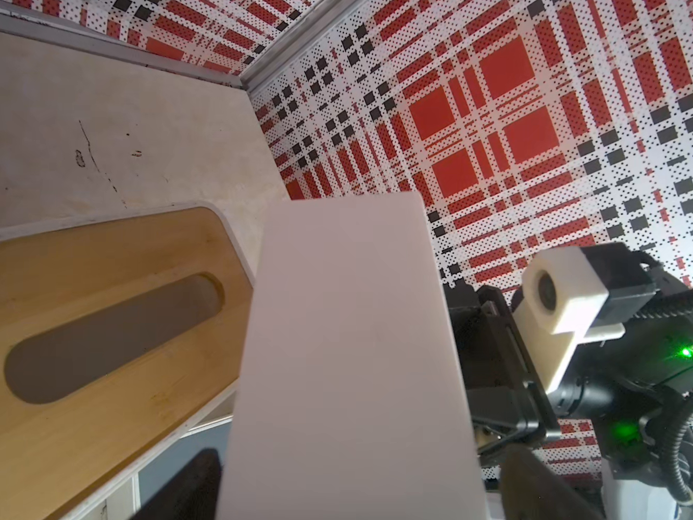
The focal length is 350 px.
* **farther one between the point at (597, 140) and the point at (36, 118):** The point at (597, 140)
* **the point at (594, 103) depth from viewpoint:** 547 mm
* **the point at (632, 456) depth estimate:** 248 mm
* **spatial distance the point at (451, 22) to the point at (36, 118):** 624 mm
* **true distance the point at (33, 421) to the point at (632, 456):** 366 mm
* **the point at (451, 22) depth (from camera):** 616 mm
